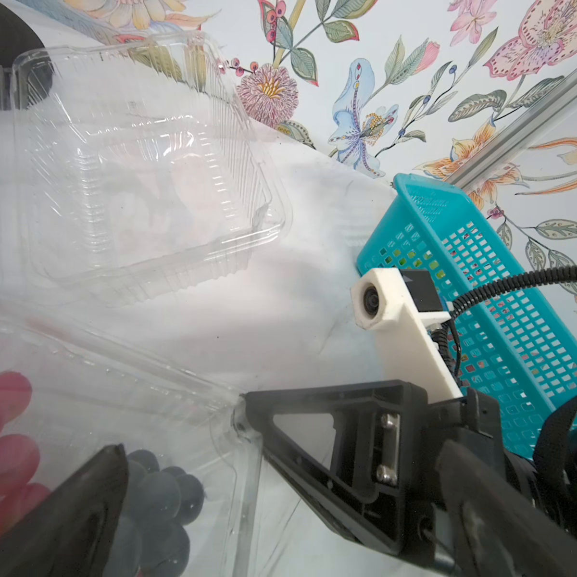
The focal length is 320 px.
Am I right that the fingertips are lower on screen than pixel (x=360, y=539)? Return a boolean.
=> False.
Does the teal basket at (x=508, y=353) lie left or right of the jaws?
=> I'd say right.
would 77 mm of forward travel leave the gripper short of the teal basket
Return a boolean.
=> True
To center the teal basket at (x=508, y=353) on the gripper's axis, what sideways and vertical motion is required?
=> The gripper should go 186 mm to the right and 84 mm down.
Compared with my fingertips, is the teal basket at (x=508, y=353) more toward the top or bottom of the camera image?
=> The teal basket at (x=508, y=353) is closer to the top edge than the fingertips.
